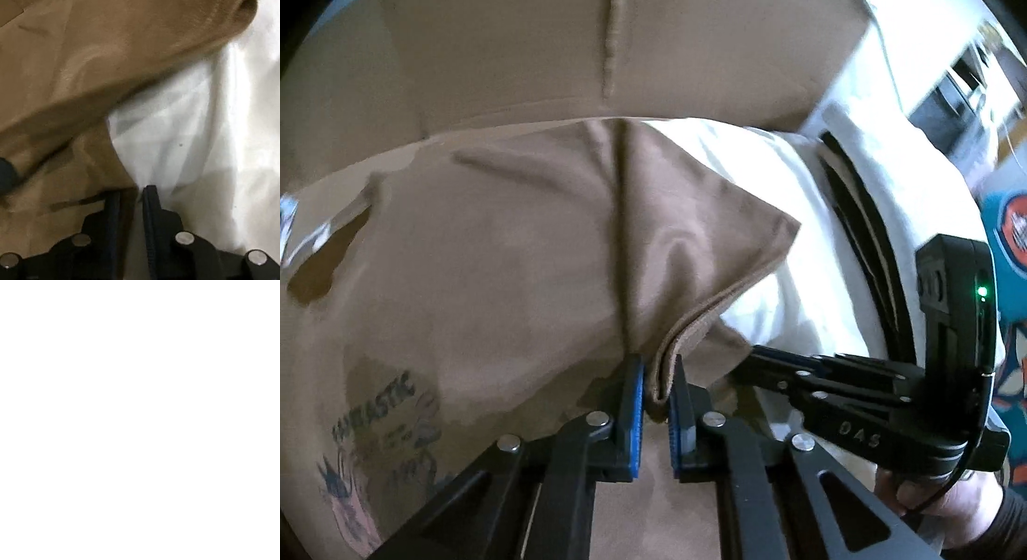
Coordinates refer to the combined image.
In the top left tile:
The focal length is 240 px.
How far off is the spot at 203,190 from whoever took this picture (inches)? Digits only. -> 4.0
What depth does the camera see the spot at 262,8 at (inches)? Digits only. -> 3.9
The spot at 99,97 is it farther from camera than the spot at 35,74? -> No
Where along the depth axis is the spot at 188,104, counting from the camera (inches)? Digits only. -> 4.4
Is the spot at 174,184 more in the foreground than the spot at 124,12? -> Yes
